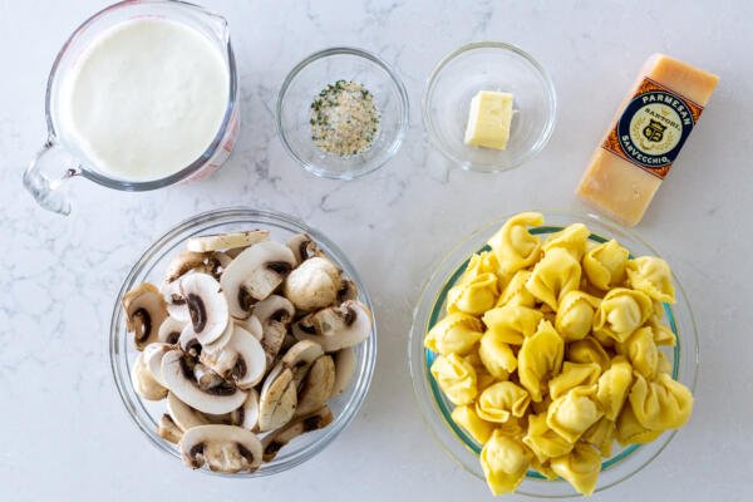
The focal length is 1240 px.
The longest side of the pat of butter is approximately 4cm.
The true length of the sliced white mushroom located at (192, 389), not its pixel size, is 5cm.
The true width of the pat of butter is 3cm.
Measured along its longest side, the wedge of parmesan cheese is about 11cm.
